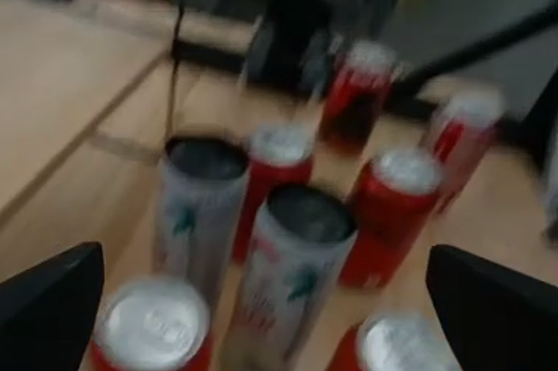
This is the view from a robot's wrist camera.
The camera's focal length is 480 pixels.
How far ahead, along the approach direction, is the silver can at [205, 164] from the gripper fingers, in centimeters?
18.2
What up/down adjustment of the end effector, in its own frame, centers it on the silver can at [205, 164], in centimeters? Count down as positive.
3.2
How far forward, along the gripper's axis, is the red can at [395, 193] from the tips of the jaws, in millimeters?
245
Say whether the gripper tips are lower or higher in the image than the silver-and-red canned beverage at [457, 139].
lower
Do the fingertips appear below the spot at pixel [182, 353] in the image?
no
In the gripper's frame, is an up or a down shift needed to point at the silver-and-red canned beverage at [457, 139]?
down
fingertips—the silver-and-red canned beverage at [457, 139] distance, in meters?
0.429
